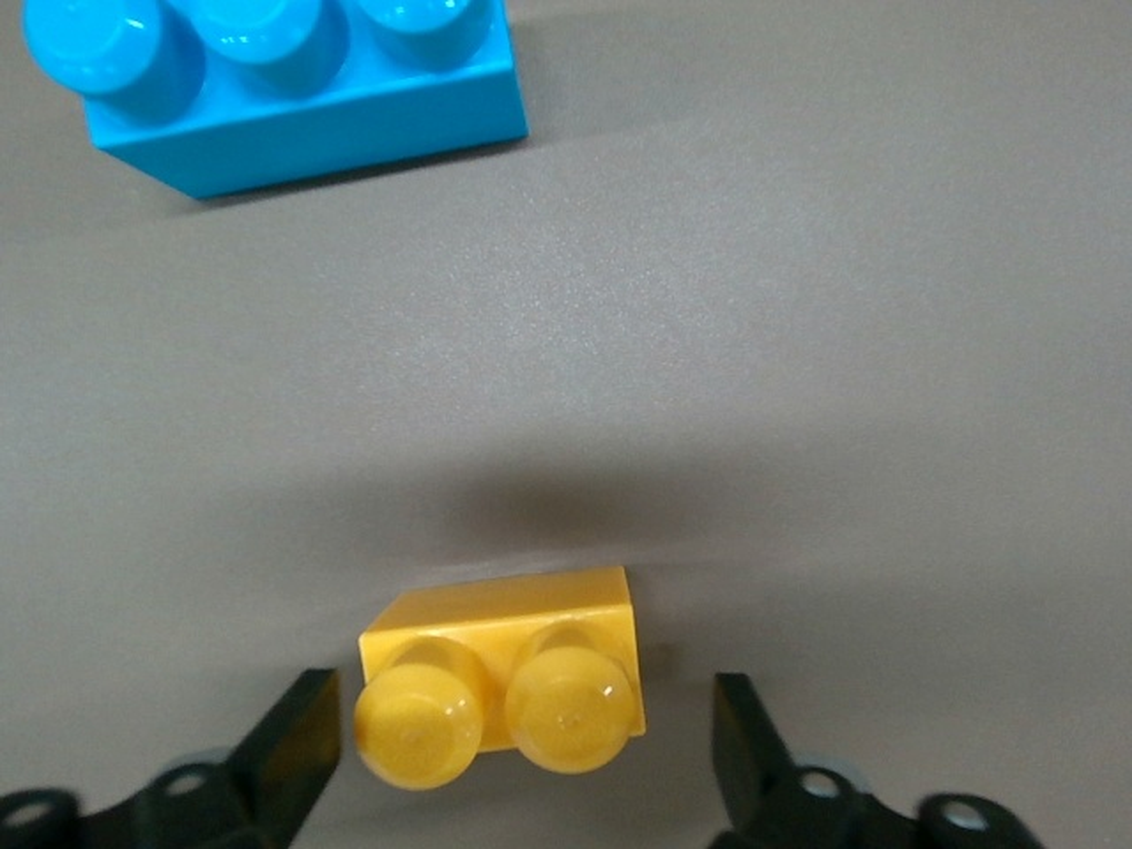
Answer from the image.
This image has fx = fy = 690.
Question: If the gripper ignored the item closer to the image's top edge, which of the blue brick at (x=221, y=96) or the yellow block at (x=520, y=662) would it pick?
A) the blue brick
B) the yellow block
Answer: B

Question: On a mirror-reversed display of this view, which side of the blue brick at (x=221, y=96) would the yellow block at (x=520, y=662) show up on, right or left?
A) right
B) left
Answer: B

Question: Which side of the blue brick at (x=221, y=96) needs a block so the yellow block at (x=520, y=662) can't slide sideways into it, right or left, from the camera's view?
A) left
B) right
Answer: B

